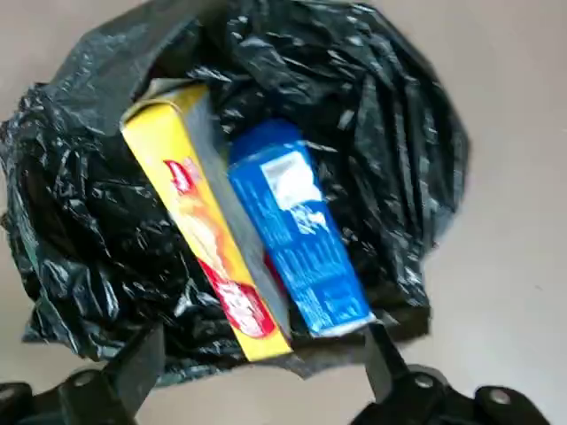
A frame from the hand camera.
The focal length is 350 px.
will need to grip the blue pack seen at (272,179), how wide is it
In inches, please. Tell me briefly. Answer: Around 2.0 in across.
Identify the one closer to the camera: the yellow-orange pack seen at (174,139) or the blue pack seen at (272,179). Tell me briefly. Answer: The yellow-orange pack, it seems.
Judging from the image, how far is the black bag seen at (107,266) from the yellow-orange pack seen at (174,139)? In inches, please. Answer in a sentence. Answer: The distance is about 7.5 in.
